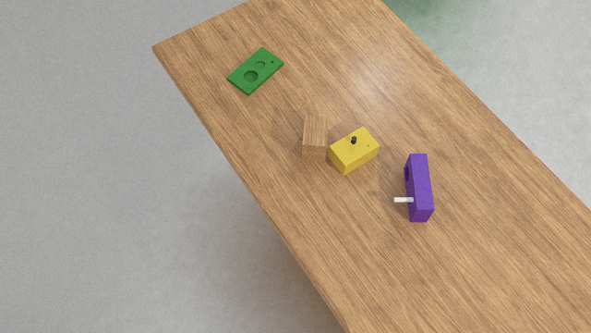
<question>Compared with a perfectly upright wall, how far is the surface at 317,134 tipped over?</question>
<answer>90 degrees.</answer>
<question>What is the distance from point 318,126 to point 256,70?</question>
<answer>25.6 cm.</answer>
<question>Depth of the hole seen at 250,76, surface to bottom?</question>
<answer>1.1 cm.</answer>
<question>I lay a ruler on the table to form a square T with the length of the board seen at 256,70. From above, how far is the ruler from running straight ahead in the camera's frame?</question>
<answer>49 degrees.</answer>
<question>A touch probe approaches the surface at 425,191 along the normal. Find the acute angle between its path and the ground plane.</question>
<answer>90 degrees.</answer>
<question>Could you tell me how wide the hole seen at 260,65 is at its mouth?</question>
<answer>2.6 cm.</answer>
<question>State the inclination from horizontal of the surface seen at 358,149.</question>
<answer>0 degrees.</answer>
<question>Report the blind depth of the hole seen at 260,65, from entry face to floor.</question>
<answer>0.5 cm.</answer>
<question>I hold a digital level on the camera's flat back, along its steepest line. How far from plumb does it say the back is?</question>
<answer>62 degrees.</answer>
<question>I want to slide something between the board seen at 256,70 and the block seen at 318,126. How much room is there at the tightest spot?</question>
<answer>16.8 cm.</answer>
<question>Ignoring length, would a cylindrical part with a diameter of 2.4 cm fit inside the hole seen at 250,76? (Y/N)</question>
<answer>Y.</answer>
